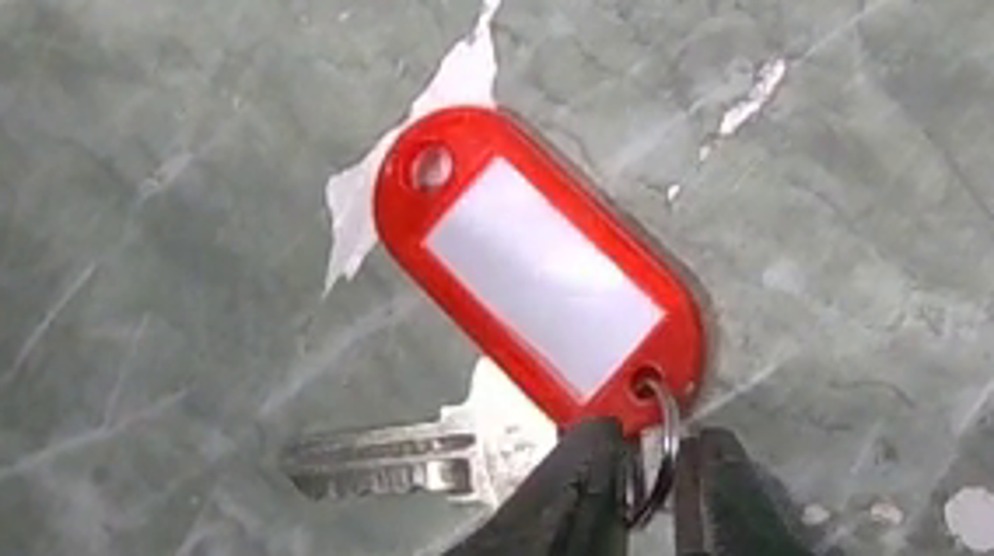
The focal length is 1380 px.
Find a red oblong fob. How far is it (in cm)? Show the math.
Pixel: (558, 288)
Endpoints: (473, 340), (607, 206)
Size in the image = √((607 - 473)² + (340 - 206)²) = 190 px
Physical size ≈ 2.3 cm
Depth = focal length × physical size / size in the image = 1380 × 2.3 / 190 = 16.7 cm
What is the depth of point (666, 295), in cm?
15.4
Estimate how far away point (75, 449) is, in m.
0.20
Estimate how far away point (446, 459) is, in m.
0.17
